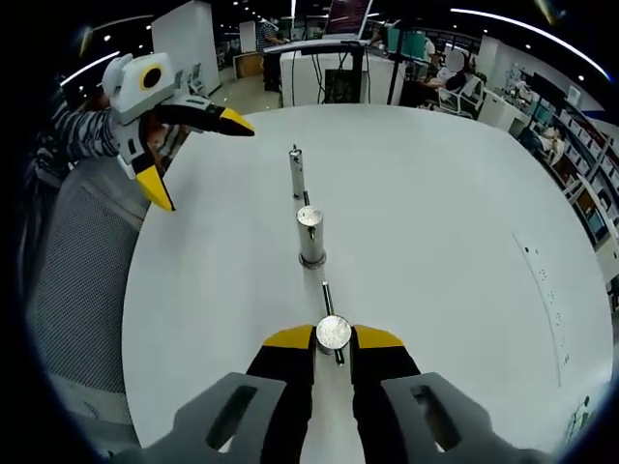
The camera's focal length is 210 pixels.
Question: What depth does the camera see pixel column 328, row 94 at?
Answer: I'd say 178.7 cm.

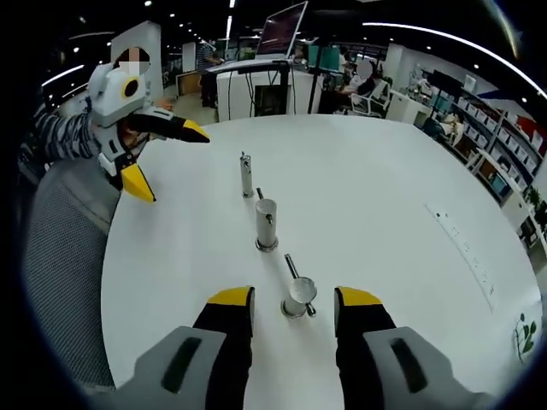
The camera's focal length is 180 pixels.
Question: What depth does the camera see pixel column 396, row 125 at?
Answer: I'd say 63.8 cm.

